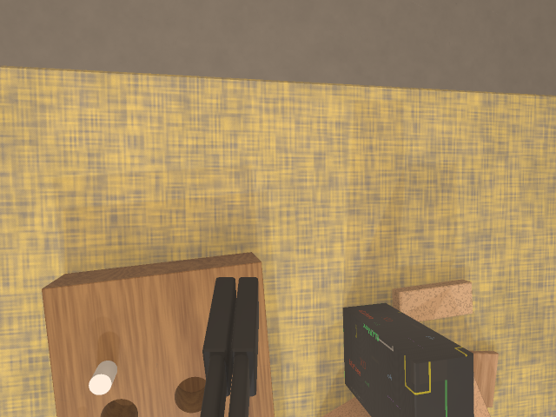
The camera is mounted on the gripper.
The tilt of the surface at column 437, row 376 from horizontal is 0 deg.
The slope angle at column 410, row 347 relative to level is 90 deg.
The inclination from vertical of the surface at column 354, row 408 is 0 deg.
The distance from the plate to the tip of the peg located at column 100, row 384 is 1.9 cm.
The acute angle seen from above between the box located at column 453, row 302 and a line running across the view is 4 deg.
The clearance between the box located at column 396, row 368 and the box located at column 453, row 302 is 0.7 cm.
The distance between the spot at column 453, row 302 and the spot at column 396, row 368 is 12.8 cm.
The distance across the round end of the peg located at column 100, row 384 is 1.3 cm.
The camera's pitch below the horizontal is 77 deg.
